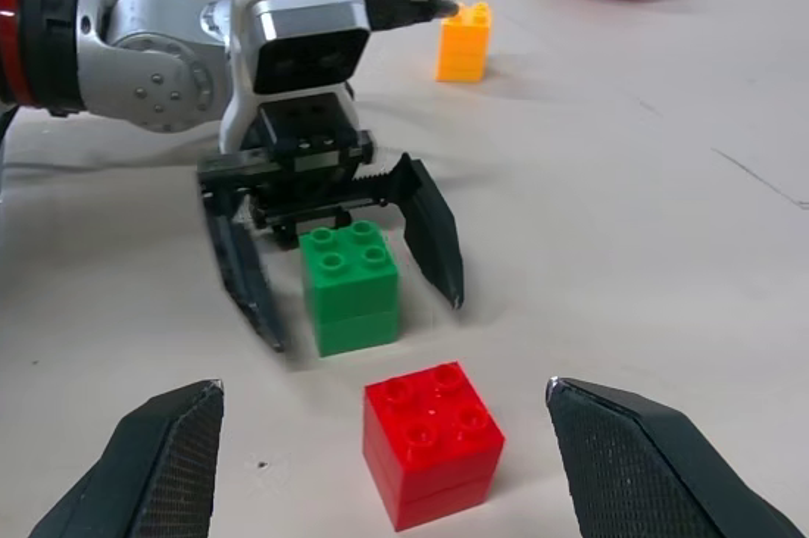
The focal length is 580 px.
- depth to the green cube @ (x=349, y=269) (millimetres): 205
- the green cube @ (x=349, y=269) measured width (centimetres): 3
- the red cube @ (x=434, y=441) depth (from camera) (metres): 0.15
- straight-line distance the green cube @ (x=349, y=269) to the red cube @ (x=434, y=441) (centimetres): 8
